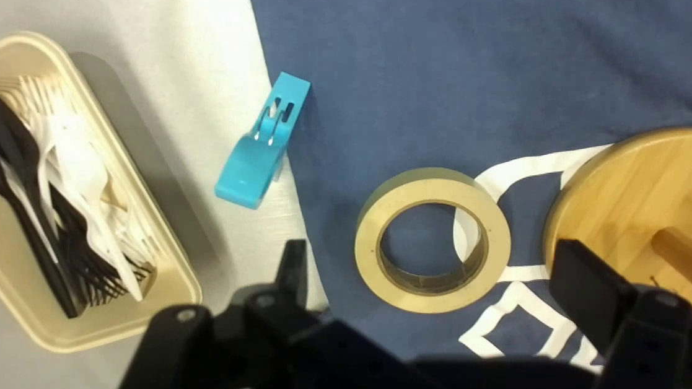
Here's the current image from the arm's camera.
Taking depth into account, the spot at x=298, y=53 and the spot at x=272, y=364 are 0.23 m apart.
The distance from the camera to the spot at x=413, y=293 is 0.36 m.
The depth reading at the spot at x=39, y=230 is 0.36 m.
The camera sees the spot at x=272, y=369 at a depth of 0.12 m.
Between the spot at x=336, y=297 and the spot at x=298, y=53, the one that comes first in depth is the spot at x=298, y=53.
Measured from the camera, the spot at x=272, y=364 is 0.12 m away.
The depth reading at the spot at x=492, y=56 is 0.30 m.
